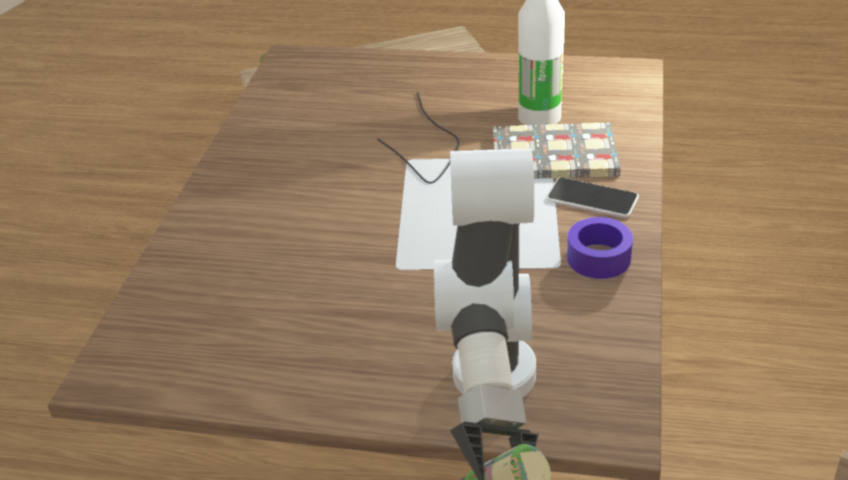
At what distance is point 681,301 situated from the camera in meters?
2.932

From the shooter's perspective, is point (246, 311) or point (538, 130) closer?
point (246, 311)

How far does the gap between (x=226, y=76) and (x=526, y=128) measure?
2.301m

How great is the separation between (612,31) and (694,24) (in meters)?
0.340

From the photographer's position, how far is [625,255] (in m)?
1.724

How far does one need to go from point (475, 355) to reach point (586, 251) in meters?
0.461

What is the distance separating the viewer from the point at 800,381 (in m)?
2.668

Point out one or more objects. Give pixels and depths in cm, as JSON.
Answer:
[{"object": "phone", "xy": [593, 197], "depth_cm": 190.5}, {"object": "book", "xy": [564, 148], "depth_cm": 201.7}]

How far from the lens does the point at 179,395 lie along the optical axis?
157.7cm

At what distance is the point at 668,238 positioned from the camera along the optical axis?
10.363ft

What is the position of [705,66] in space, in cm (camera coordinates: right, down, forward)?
(108.2, -66.7, 397.2)

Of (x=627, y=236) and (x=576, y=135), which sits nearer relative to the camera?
(x=627, y=236)

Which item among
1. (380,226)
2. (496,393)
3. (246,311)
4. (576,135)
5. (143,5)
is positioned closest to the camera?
(496,393)

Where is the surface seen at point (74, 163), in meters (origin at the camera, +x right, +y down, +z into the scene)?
(-1.241, -0.272, 3.671)

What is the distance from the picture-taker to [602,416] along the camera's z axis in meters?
1.498

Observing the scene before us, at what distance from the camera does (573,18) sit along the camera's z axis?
4.349 meters

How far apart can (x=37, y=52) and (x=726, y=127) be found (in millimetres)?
2823

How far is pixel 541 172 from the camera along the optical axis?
6.450 feet
